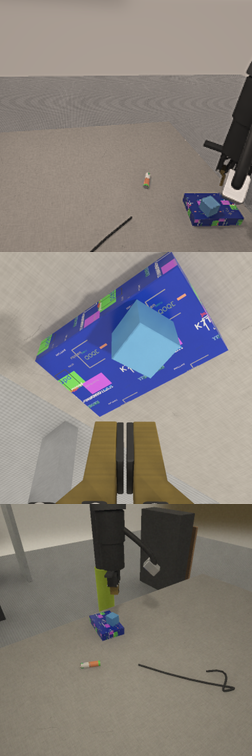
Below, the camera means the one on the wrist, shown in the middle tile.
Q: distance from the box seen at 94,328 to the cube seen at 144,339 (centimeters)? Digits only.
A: 4.2
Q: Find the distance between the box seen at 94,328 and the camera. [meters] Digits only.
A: 0.190
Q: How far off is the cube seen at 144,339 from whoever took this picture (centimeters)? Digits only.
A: 16.4
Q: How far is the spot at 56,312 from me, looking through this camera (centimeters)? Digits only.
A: 21.1
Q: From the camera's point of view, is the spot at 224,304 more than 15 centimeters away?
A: Yes.
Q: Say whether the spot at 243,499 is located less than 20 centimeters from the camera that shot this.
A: No.
